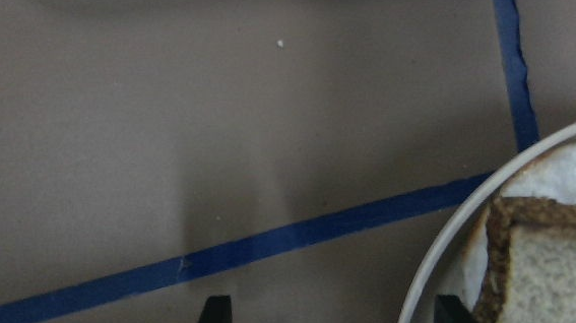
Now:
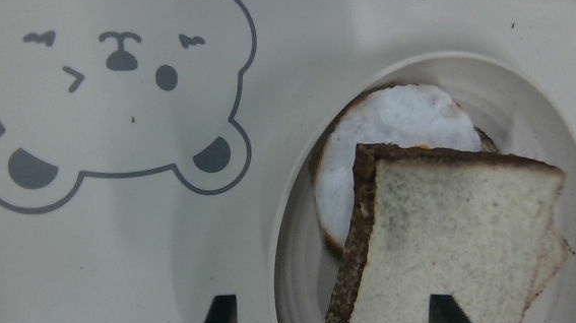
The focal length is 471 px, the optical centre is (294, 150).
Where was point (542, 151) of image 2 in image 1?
out of view
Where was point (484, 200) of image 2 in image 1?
out of view
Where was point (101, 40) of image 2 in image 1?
out of view
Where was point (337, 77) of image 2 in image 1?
out of view
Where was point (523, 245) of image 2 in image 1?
out of view
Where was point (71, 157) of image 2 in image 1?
out of view
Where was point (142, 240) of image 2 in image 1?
out of view
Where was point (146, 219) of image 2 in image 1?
out of view
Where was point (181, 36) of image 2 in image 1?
out of view
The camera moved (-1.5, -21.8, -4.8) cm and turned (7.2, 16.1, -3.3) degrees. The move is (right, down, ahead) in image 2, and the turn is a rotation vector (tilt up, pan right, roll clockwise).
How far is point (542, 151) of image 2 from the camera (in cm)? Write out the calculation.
Same point in image 1: out of view, so can't triangulate
Depth ≈ 27.9 cm
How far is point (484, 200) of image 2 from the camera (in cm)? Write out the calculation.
Same point in image 1: out of view, so can't triangulate
Depth ≈ 20.6 cm
